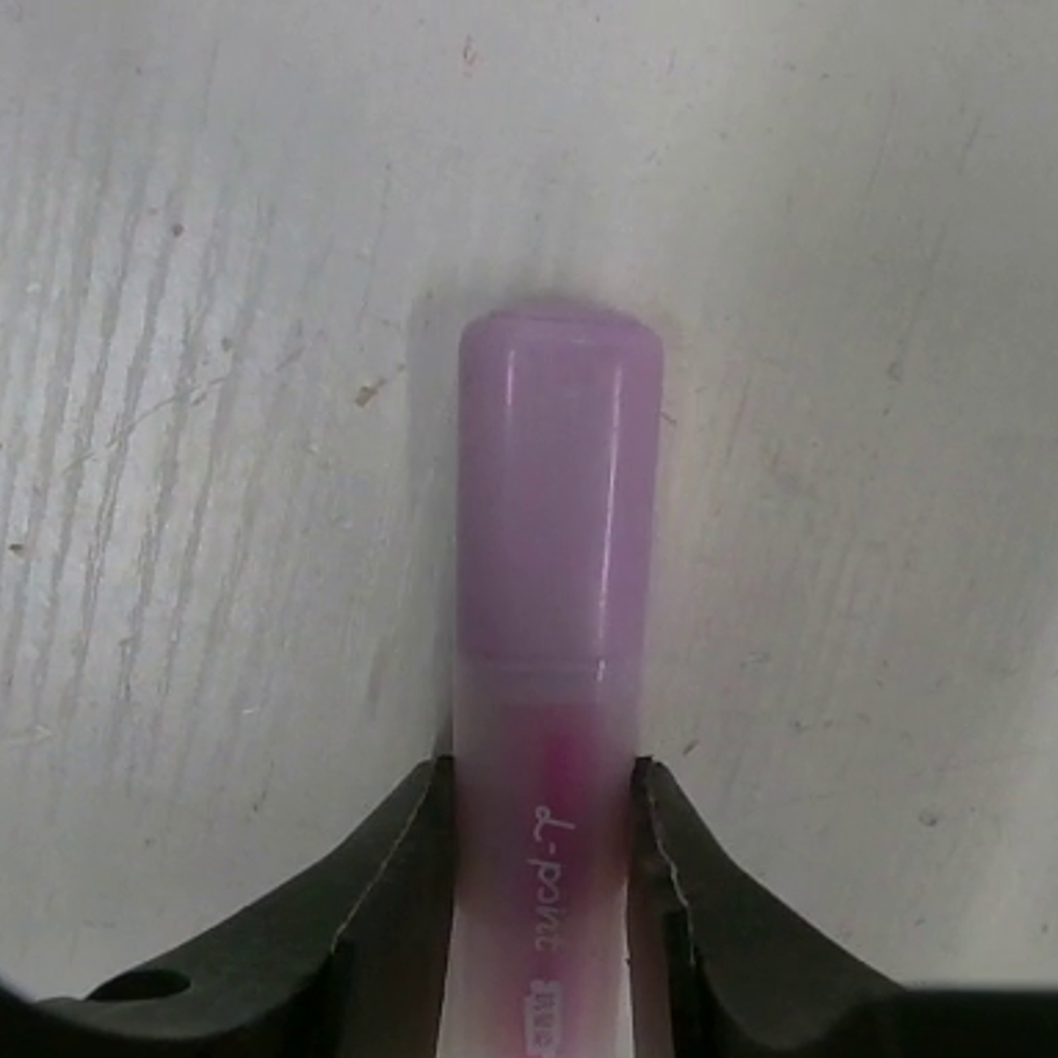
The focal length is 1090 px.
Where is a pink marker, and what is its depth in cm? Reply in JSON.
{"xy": [562, 382], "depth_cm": 12.2}
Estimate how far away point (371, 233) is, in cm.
12.7
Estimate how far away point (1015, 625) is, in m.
0.149
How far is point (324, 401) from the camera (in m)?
0.132
